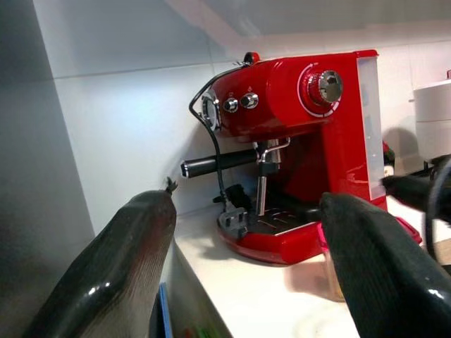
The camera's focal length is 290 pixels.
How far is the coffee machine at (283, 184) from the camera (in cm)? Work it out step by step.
Real size ≈ 28.2 cm
Edges: (276, 58), (288, 263)
Size in the image = √((288 - 276)² + (263 - 58)²) = 205 px
Distance from the camera = focal length × real size / size in the image = 290 × 28.2 / 205 = 39.9 cm
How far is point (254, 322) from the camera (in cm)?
29.8
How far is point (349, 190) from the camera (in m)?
0.439
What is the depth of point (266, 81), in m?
0.375
